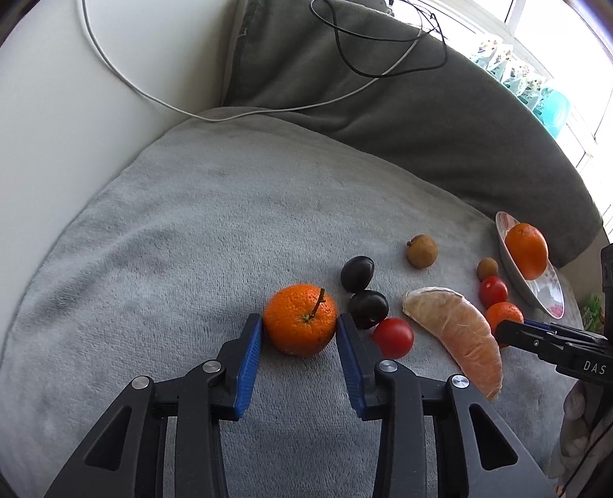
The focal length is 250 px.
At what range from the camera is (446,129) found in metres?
0.267

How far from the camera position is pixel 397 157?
1.036ft

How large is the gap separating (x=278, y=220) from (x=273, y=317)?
0.082 m

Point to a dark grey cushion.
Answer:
(384,112)

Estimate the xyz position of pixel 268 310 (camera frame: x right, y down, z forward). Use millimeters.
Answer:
(-18, 29, 113)

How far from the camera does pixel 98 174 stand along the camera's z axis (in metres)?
0.138

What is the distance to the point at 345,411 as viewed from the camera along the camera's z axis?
102 mm

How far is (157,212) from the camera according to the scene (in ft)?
0.480

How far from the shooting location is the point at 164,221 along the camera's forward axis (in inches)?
5.66

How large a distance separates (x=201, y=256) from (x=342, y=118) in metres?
0.266

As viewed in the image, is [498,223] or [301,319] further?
[498,223]

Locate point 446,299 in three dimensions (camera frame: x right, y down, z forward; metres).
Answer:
(0.098, 0.034, 0.148)

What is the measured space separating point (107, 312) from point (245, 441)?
0.096 m

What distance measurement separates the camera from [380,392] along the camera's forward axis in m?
0.067

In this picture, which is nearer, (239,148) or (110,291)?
(110,291)

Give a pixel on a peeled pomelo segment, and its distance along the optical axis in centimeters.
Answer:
(460, 334), 14.1 centimeters

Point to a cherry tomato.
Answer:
(392, 337)

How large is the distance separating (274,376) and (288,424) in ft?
0.083

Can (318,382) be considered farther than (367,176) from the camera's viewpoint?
No

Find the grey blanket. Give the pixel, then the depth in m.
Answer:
(185, 251), 0.136 m

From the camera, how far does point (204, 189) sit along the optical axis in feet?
0.564

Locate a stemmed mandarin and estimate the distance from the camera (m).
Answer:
(301, 319), 0.106 m
